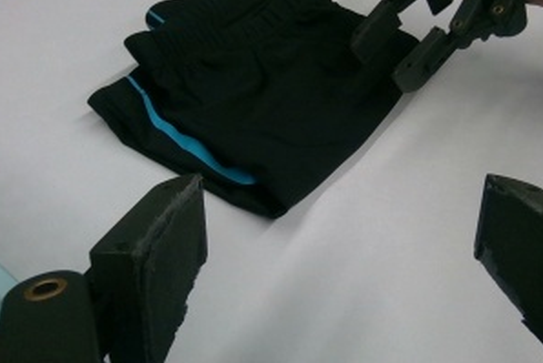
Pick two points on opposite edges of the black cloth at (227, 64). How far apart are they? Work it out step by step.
Physical size ≈ 18.6 cm
Endpoints: (147, 15), (358, 145)
Apparent size = √((358 - 147)² + (145 - 15)²) = 248 px
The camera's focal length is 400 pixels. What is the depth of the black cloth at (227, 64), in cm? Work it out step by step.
Depth = focal length × physical size / apparent size = 400 × 18.6 / 248 = 30.0 cm
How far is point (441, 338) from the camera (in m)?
0.201
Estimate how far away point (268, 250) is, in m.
0.218
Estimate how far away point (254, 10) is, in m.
0.331
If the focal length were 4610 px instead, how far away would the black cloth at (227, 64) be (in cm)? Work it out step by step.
Depth = focal length × physical size / apparent size = 4610 × 18.6 / 248 = 345.8 cm
